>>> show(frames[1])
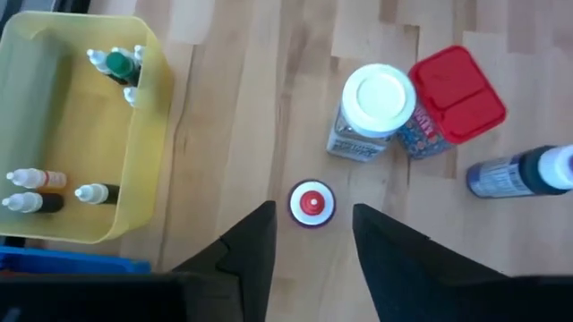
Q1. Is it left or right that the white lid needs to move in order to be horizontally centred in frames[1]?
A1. left

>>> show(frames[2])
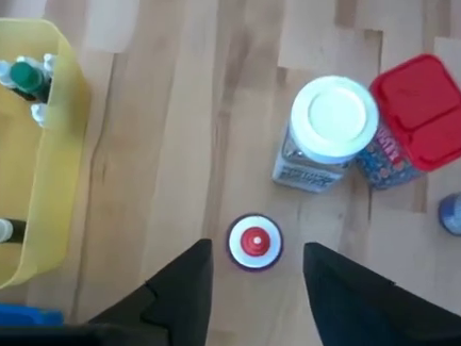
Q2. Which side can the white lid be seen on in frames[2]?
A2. right

